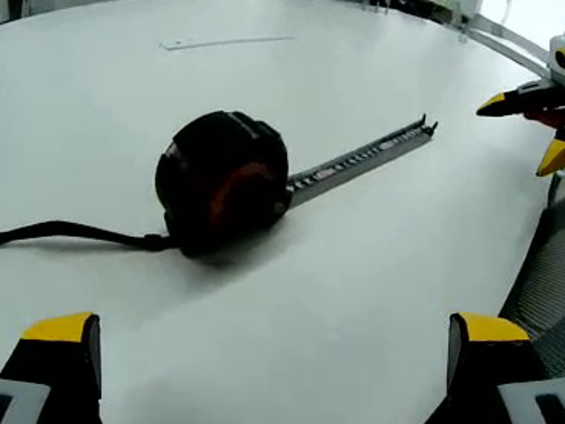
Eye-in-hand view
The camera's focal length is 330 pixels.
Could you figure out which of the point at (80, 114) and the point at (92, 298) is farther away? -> the point at (80, 114)
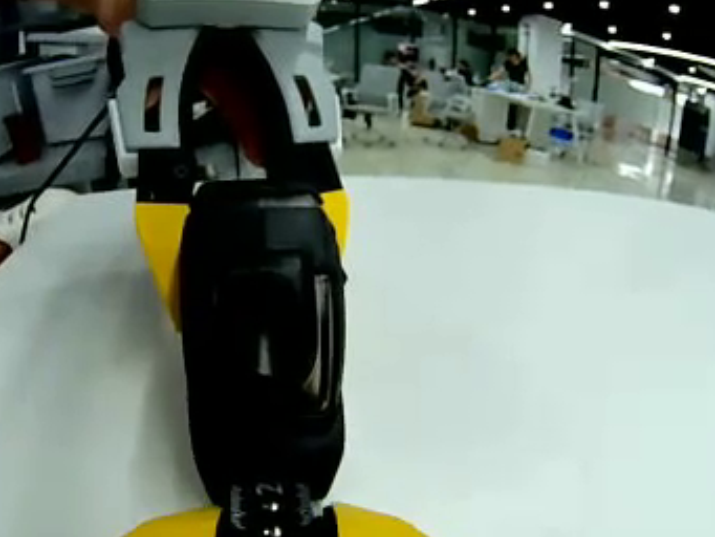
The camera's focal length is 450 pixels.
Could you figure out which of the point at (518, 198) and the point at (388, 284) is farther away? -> the point at (518, 198)
